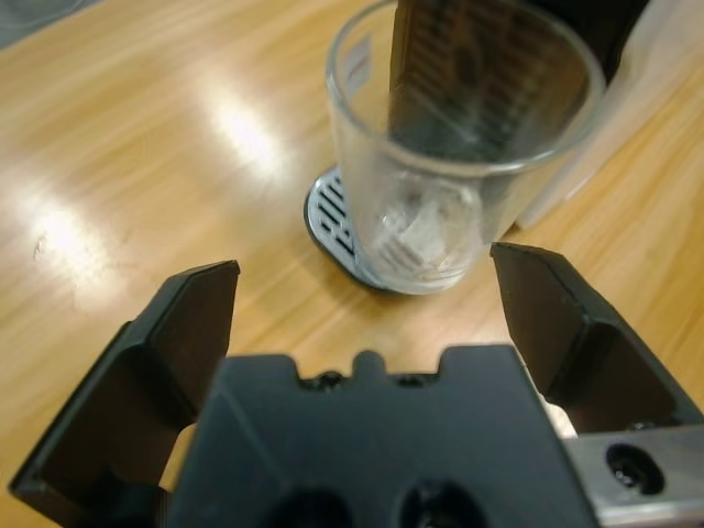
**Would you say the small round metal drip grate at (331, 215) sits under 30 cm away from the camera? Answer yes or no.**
yes

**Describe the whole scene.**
A robot gripper with two dark jaws is open above a shiny, light wood-look surface. Ahead of it, an empty clear cup stands on a slotted grate, with a dark object behind it. Bright light reflects off the surface on the left.

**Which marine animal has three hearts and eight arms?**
The octopus

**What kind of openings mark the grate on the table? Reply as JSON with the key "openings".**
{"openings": "dark elongated slots"}

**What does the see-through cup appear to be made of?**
It seems to be made of clear glass, though it could be clear plastic.

